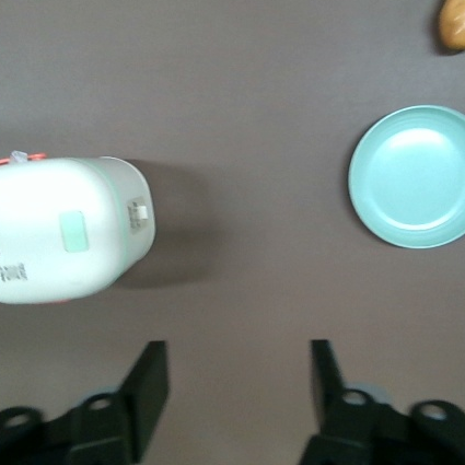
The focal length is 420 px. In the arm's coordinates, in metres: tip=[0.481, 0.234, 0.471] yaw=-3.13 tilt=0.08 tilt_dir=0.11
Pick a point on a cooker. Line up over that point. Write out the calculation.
Cooker: pixel (50, 229)
Going straight down, the gripper lands at: (288, 195)
Offset right in the picture: about -0.252 m
Offset up in the picture: about -0.012 m
Picture right, in the arm's axes = (cos(yaw), sin(yaw)) = (cos(-3.13), sin(-3.13)) = (-1.000, -0.012)
Picture up, in the arm's axes = (-sin(yaw), cos(yaw)) = (0.012, -1.000)
Move = offset right * picture right + offset up * picture up = -0.252 * (-1.000, -0.012) + (-0.012) * (0.012, -1.000) = (0.252, 0.015) m
Goal = tip + move = (0.481, 0.234) + (0.252, 0.015) = (0.733, 0.249) m
Length of the move = sqrt(0.252^2 + 0.015^2) = 0.252 m
Lined up already (within 0.02 m)? 0.252 >= 0.02, so no
